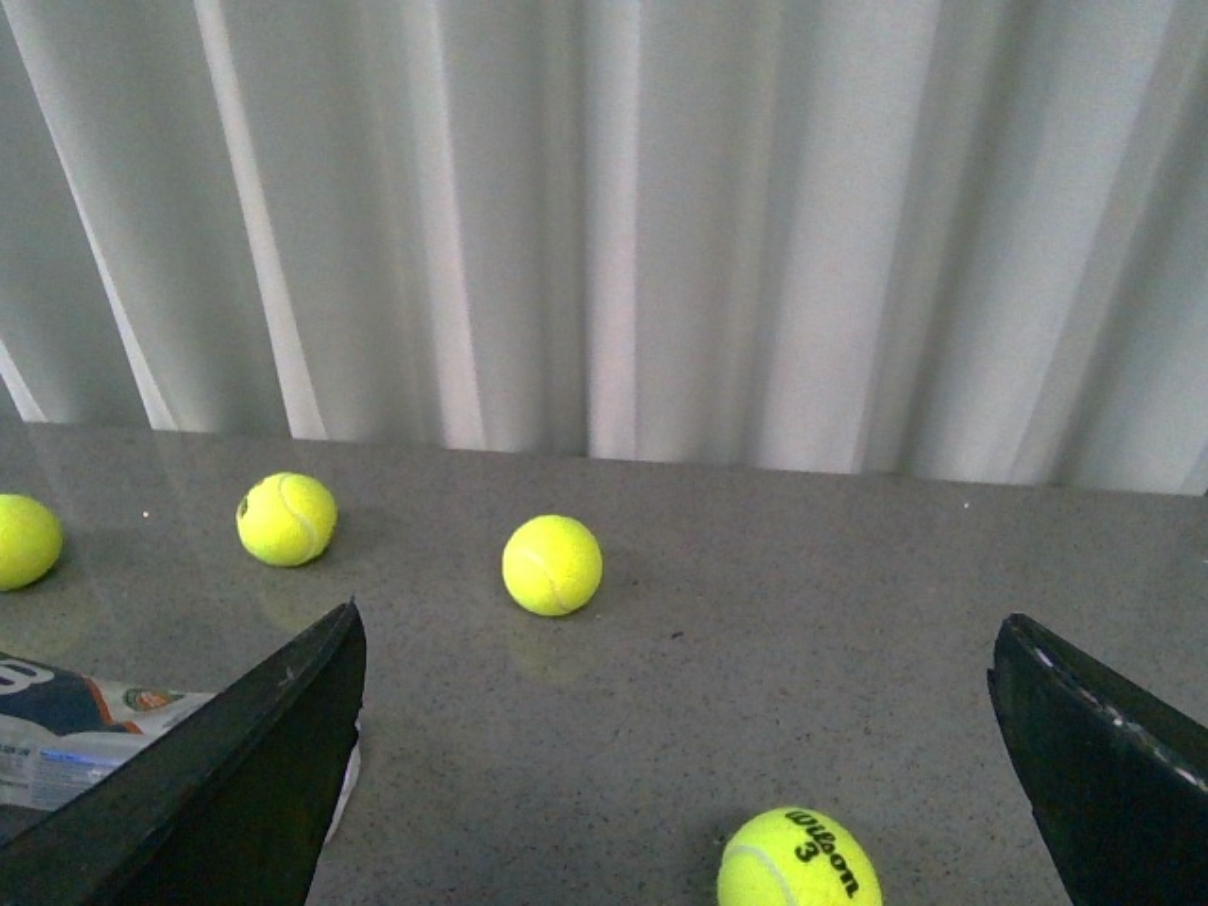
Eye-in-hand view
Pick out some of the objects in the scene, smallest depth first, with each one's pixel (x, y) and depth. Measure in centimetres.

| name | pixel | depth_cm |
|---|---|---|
| yellow tennis ball | [784, 855] | 31.2 |
| yellow tennis ball | [552, 565] | 49.7 |
| yellow tennis ball | [287, 520] | 53.8 |
| yellow tennis ball | [31, 535] | 53.9 |

